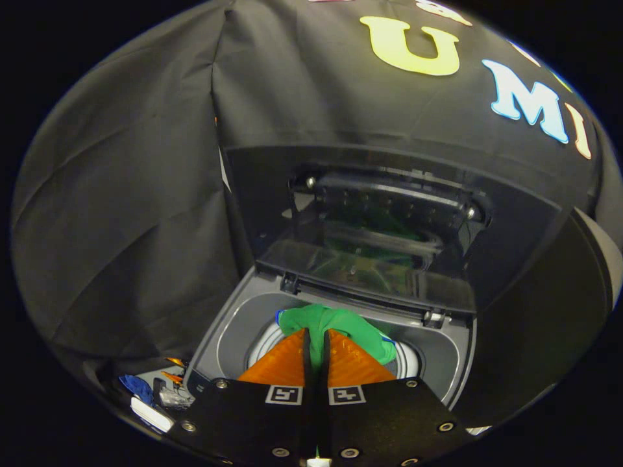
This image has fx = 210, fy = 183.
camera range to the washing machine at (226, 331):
25.8 cm
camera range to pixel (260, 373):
7.7 cm
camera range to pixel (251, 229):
27.6 cm
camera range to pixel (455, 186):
14.3 cm
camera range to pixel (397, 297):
25.9 cm
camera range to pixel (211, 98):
45.3 cm
